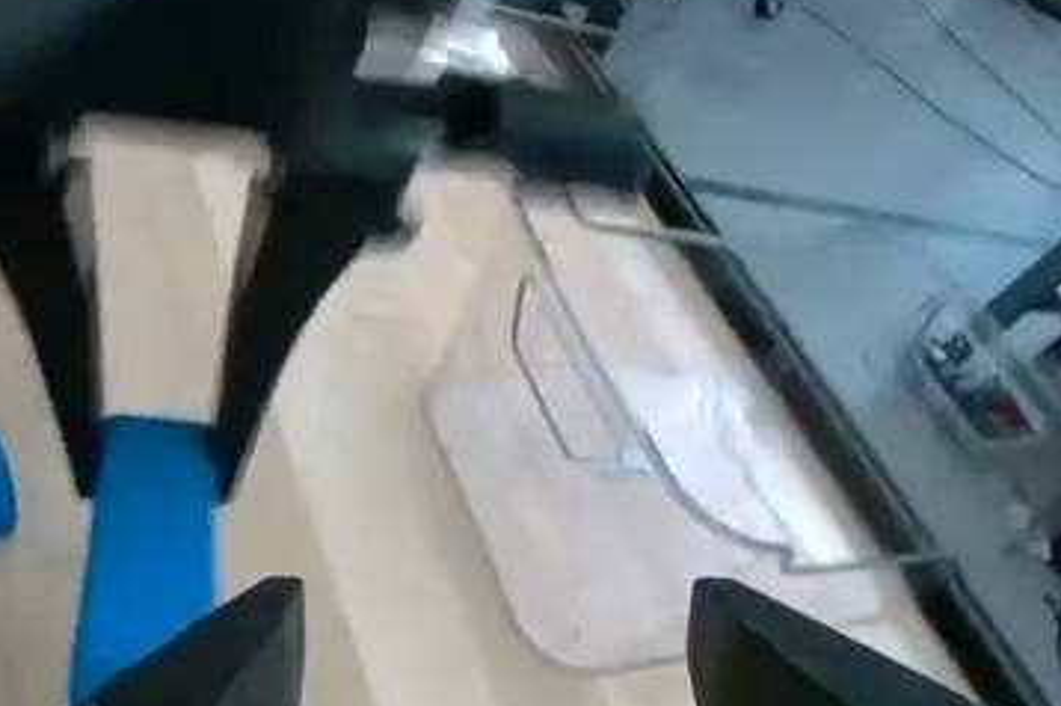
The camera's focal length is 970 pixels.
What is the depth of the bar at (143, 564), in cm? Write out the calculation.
Real size ≈ 2.3 cm
Opposite edges: (89, 557), (215, 574)
Apparent size = √((215 - 89)² + (574 - 557)²) = 127 px
Depth = focal length × real size / apparent size = 970 × 2.3 / 127 = 17.6 cm
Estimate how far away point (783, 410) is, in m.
0.53
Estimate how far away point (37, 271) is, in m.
0.18
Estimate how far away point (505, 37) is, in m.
0.67
